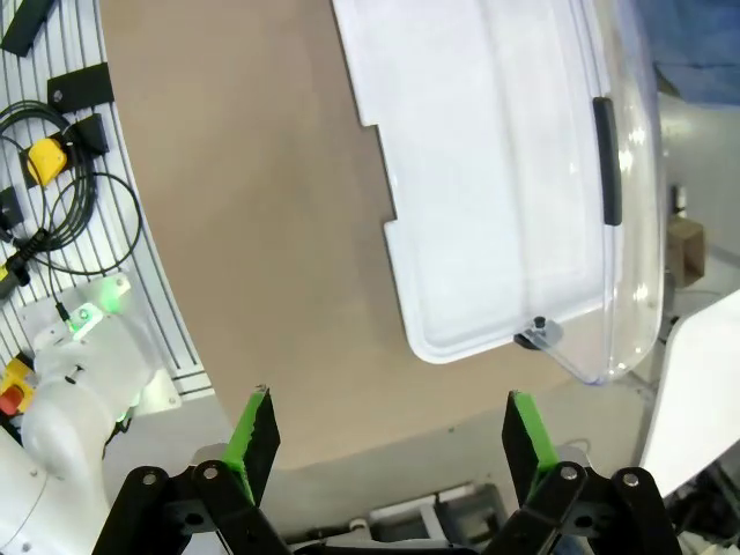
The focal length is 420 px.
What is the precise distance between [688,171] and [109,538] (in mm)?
2183

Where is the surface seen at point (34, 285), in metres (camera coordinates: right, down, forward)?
(-0.543, -0.003, 0.510)

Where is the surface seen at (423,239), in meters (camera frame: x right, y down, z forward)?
(0.052, -0.051, 0.454)

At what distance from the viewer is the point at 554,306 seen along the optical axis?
513mm

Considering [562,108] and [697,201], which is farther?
[697,201]

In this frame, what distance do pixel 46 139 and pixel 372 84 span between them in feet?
1.481

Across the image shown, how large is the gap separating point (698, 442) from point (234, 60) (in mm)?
1160

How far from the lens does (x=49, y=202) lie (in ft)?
1.571

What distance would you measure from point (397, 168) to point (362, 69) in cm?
10.8

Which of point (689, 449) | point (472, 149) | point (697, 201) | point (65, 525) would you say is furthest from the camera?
point (697, 201)

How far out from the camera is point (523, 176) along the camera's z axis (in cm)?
45.0

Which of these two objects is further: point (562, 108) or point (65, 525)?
point (562, 108)

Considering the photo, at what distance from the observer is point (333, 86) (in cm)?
38.5

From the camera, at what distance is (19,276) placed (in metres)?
0.467

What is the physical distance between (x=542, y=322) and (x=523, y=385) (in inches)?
5.04

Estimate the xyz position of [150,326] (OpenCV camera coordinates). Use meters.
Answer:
(-0.340, 0.060, 0.572)

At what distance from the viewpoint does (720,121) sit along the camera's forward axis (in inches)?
57.45

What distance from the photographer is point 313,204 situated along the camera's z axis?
42.2 centimetres

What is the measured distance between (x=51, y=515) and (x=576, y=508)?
16.64 inches

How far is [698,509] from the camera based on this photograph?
7.409ft

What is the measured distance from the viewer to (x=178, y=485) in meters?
0.089

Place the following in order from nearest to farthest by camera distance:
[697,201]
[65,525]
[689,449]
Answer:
[65,525] < [689,449] < [697,201]
